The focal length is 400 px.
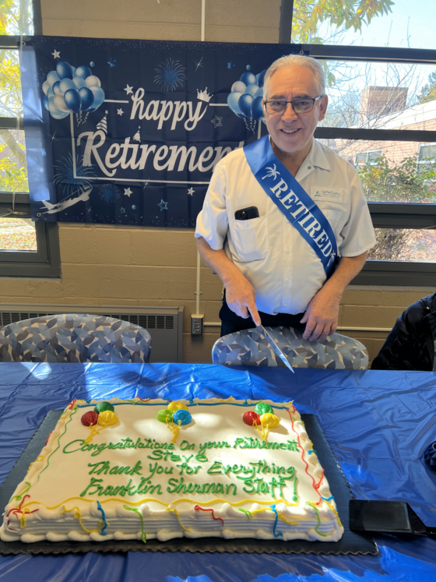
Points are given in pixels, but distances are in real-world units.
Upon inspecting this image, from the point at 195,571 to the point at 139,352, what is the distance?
0.98m

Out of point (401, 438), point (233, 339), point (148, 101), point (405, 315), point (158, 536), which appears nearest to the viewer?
point (158, 536)

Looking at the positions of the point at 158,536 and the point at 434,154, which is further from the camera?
the point at 434,154

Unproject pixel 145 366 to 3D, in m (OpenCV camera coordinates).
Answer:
(-0.24, 0.25, 1.33)

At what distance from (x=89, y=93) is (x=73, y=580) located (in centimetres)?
238

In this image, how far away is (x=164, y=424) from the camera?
979mm

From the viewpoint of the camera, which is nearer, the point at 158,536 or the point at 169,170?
the point at 158,536

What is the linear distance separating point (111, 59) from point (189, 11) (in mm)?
510

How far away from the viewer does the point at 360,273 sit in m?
2.62

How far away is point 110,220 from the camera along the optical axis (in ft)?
8.13

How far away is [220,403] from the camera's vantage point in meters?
1.08

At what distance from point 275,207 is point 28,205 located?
176cm

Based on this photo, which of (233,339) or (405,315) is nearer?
(233,339)

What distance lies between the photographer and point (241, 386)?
124cm

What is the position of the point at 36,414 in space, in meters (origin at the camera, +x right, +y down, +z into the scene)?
(-0.48, 0.33, 1.07)

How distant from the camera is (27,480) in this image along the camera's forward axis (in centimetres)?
79

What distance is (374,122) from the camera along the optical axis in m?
2.46

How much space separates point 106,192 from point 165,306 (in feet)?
2.59

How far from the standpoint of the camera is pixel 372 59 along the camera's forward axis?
241cm

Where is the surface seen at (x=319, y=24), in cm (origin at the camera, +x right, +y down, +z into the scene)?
(59, -155, 235)

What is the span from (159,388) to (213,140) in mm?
1682

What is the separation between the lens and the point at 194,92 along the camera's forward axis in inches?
91.5

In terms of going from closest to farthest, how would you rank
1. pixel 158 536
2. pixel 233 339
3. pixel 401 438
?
pixel 158 536 < pixel 401 438 < pixel 233 339
